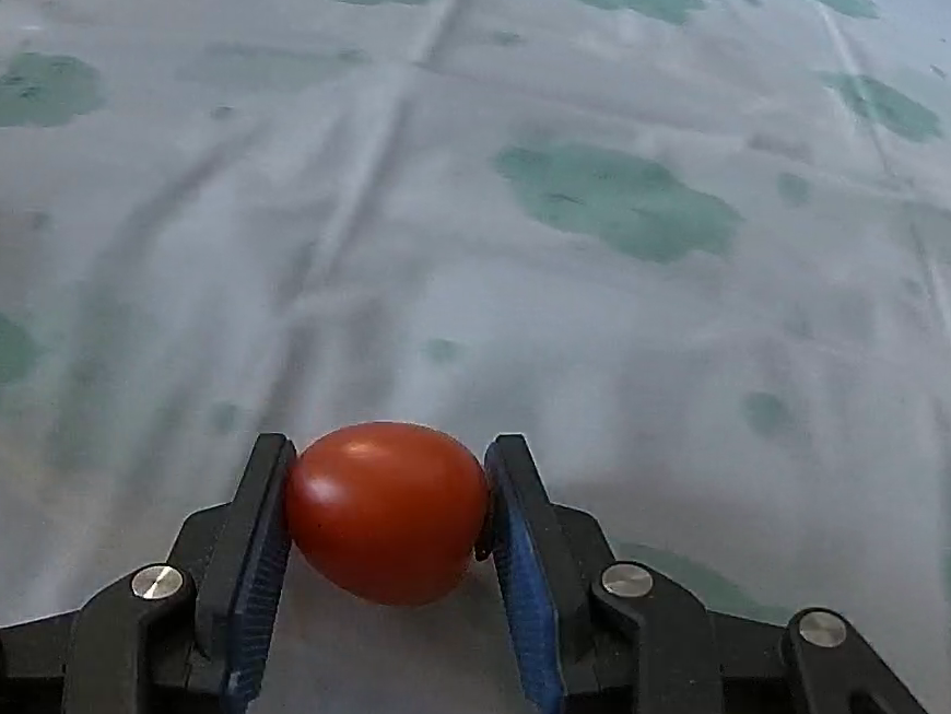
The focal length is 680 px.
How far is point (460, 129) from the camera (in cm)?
19.9
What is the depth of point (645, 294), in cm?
15.9
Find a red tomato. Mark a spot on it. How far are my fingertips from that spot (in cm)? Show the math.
Where the fingertips would meet: pixel (394, 468), depth ≈ 12.9 cm
Red tomato: pixel (383, 504), depth ≈ 9.5 cm
Forward = object depth − fingertip depth = 9.5 − 12.9 = -3.4 cm
Right of the fingertips ≈ -0.2 cm
Down from the fingertips ≈ -0.4 cm
Total distance = √(forward² + right² + down²) = √((-3.4)² + (-0.2)² + (-0.4)²) = 3.4 cm
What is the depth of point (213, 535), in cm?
9.1
